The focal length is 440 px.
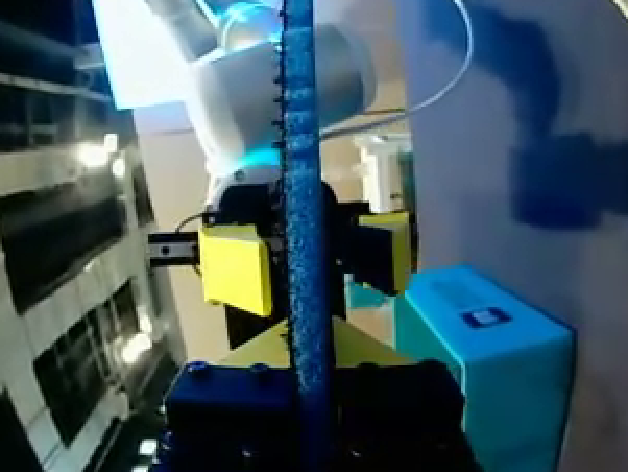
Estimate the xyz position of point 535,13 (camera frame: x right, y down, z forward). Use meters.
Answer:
(0.256, -0.242, 0.409)

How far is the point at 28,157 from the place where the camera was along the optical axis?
401.9 centimetres

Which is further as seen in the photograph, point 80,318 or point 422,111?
point 80,318

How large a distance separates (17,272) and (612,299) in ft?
16.02

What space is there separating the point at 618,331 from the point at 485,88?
0.40 meters

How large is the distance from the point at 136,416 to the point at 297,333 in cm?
671.5

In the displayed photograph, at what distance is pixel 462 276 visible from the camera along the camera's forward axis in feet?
2.33

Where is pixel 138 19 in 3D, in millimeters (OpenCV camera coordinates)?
(-717, -839, 1517)

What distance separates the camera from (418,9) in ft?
2.69

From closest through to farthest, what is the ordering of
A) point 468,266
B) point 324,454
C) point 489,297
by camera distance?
1. point 324,454
2. point 489,297
3. point 468,266

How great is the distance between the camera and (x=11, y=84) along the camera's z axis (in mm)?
3667

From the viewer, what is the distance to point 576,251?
16.52 inches

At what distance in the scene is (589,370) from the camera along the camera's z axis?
0.40 m

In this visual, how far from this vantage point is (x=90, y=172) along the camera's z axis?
506.7 centimetres

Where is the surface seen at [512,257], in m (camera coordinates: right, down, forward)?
(0.279, 0.040, 0.584)

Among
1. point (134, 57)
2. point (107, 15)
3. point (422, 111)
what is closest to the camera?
point (422, 111)

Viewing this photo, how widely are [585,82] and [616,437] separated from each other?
14.44 inches

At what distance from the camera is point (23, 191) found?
3967 millimetres

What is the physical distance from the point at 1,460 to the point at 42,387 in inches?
41.72

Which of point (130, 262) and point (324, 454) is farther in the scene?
point (130, 262)

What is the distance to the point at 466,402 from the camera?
0.43m

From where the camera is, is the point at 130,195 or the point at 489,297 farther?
the point at 130,195

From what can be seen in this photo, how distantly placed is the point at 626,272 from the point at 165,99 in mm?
1826
